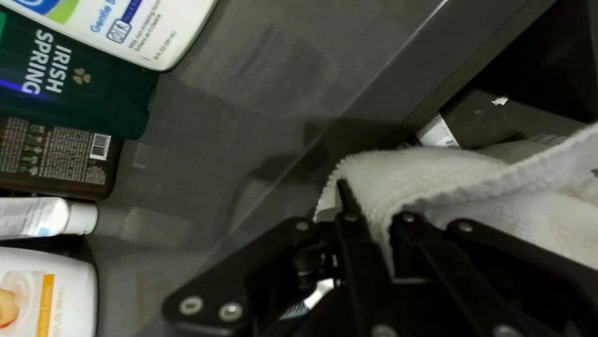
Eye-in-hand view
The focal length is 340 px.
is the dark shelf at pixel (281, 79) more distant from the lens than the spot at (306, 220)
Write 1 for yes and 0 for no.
1
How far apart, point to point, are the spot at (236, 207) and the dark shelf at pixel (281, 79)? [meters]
0.071 m
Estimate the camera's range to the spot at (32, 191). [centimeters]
27.0 cm
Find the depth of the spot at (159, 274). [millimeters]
222 mm
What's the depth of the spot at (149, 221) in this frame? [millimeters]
247 mm
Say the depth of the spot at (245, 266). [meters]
0.099 m
